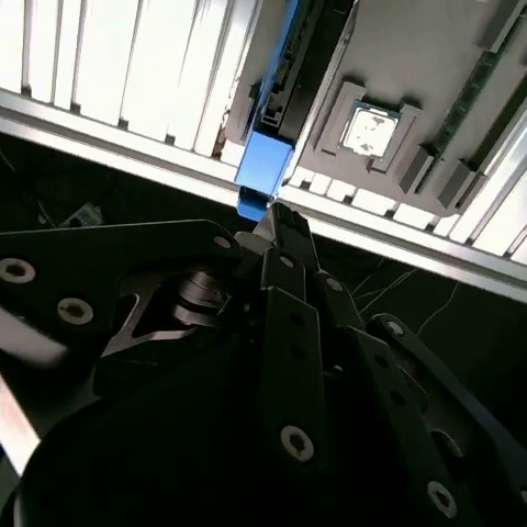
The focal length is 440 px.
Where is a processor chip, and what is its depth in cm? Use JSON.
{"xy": [369, 132], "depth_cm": 32.4}
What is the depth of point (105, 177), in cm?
128.1
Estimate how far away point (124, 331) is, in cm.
9.9
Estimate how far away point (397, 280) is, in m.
1.430
